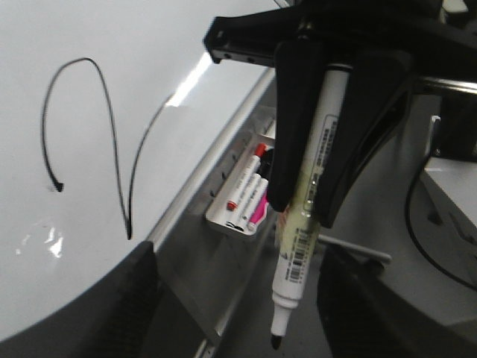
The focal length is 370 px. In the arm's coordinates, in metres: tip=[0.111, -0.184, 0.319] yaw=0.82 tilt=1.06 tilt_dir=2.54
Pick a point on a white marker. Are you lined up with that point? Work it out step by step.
White marker: at (299, 225)
Spot straight below the gripper: (268, 327)
Offset right in the picture ≈ 0.020 m
Offset up in the picture ≈ 0.033 m
Picture right, in the arm's axes = (cos(yaw), sin(yaw)) = (cos(0.82), sin(0.82)) = (0.682, 0.731)
Picture up, in the arm's axes = (-sin(yaw), cos(yaw)) = (-0.731, 0.682)
Move = offset right · picture right + offset up · picture up = 0.020 · (0.682, 0.731) + 0.033 · (-0.731, 0.682) = (-0.010, 0.037) m
New position = tip + move = (0.111, -0.184) + (-0.010, 0.037) = (0.101, -0.147) m
Distance to move = √((-0.010)² + 0.037²) = 0.038 m
Lined up (within 0.02 m)? 0.038 ≥ 0.02, so no
